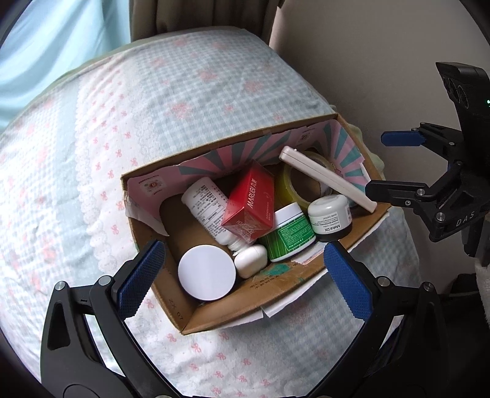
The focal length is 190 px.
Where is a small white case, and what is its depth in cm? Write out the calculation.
Location: (250, 261)
Edge pixels: (236, 268), (267, 252)
Span in pixels = √((267 − 236)² + (268 − 252)²) = 35 px
True span ≈ 4.1 cm
Depth = focal length × true span ÷ span in pixels = 190 × 4.1 ÷ 35 = 22.3 cm
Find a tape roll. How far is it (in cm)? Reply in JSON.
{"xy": [291, 189], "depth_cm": 25.9}
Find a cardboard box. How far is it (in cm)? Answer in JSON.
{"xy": [214, 318], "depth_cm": 14.3}
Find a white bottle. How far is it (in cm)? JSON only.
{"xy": [205, 205], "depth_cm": 22.5}
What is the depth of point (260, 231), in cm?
19.8
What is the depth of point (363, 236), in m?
0.191
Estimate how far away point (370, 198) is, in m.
0.127
